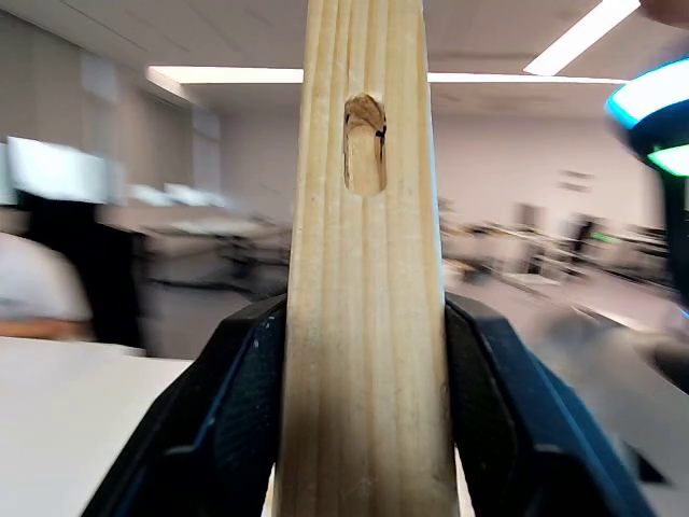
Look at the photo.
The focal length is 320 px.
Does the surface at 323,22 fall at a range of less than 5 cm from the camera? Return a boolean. False
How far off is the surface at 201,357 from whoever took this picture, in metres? Close to 0.062 m.
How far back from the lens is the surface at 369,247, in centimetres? Its depth is about 8.3 cm.
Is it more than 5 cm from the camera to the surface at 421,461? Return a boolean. True
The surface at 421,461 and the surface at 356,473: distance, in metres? Approximately 0.014 m.
